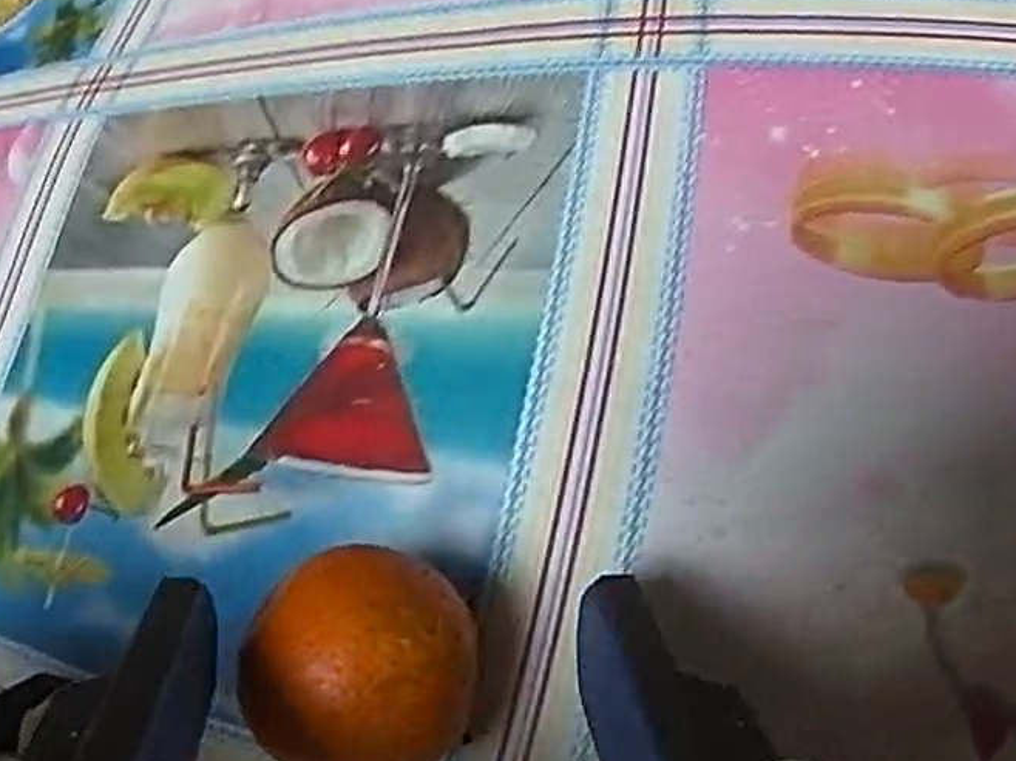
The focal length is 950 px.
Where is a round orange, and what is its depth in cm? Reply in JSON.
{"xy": [363, 653], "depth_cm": 11.3}
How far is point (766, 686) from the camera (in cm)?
11.5
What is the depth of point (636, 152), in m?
0.157
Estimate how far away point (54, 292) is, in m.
0.207
